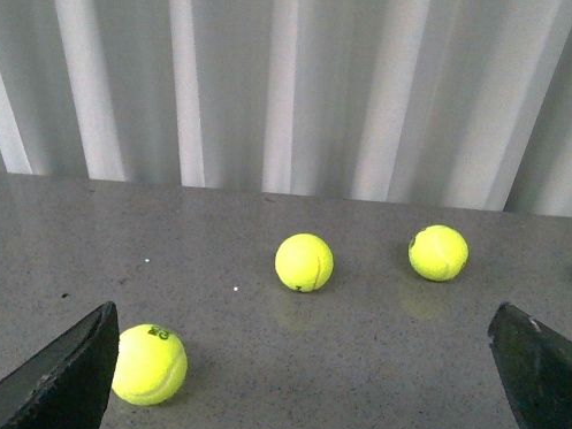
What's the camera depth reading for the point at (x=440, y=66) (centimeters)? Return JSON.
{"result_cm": 65.9}
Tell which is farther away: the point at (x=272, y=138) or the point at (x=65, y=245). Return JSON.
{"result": "point at (x=272, y=138)"}
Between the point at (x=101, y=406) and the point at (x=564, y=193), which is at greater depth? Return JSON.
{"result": "point at (x=564, y=193)"}
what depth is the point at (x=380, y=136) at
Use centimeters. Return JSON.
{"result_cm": 69.8}
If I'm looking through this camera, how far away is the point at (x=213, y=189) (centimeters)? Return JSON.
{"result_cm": 74.8}
